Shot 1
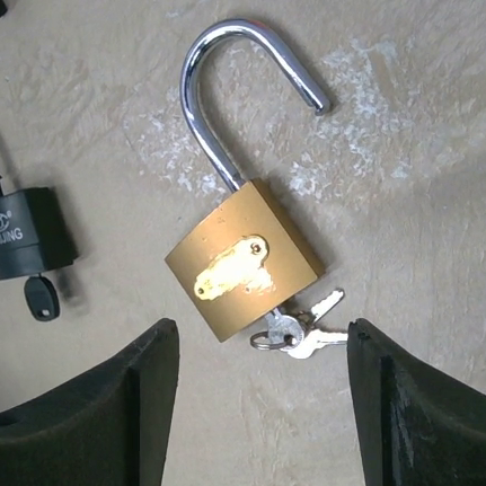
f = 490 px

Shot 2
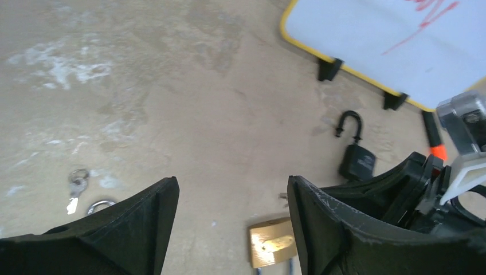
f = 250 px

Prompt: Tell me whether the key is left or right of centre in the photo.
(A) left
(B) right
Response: (A)

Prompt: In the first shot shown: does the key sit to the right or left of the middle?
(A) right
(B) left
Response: (A)

